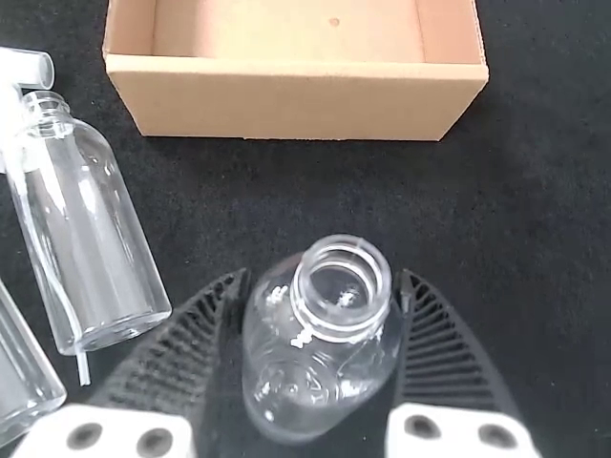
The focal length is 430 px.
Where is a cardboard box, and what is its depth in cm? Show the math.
Location: (285, 92)
Endpoints: (106, 70), (488, 70)
Apparent span = 488 - 106 = 382 px
Actual span ≈ 15.0 cm
Depth = focal length · actual span / apparent span = 430 · 15.0 / 382 = 16.9 cm
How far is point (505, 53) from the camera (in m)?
0.25
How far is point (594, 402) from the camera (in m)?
0.19
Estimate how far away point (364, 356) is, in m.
0.12
